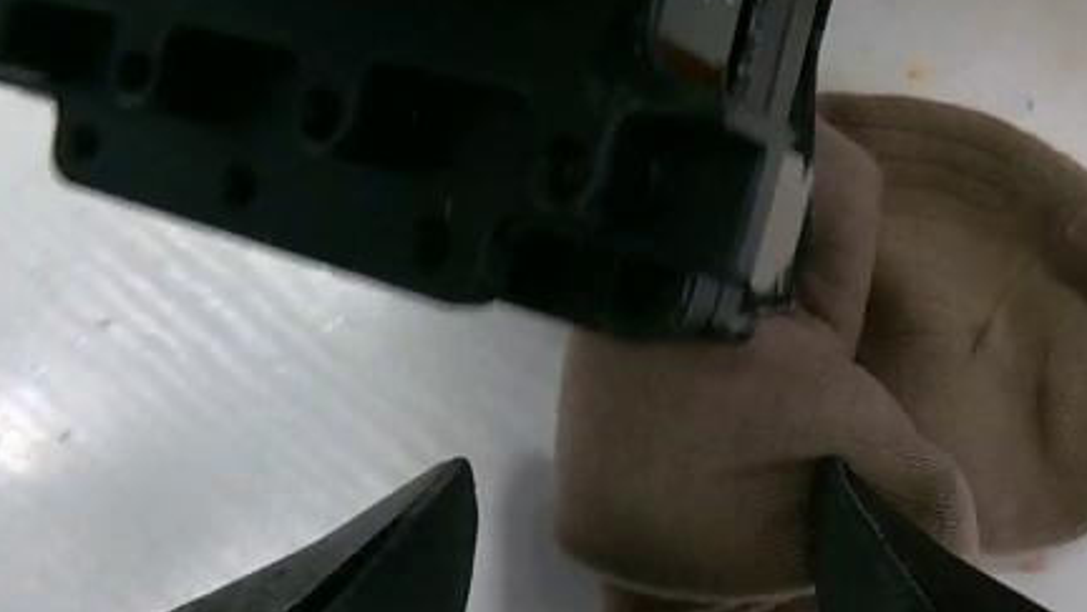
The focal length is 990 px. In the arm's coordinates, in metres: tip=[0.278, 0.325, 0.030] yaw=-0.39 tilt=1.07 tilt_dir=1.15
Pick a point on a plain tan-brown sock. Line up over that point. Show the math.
Plain tan-brown sock: pixel (987, 346)
Spot straight below the gripper: (639, 490)
Offset right in the image ≈ 0.058 m
Offset up in the image ≈ 0.025 m
Image right, in the arm's axes = (cos(yaw), sin(yaw)) = (cos(-0.39), sin(-0.39)) = (0.925, -0.380)
Image up, in the arm's axes = (-sin(yaw), cos(yaw)) = (0.380, 0.925)
Move = offset right · image right + offset up · image up = 0.058 · (0.925, -0.380) + 0.025 · (0.380, 0.925) = (0.063, 0.001) m
New position = tip + move = (0.278, 0.325) + (0.063, 0.001) = (0.341, 0.326) m
Distance to move = √(0.063² + 0.001²) = 0.063 m
Lined up before moving (within 0.02 m)? 0.063 ≥ 0.02, so no
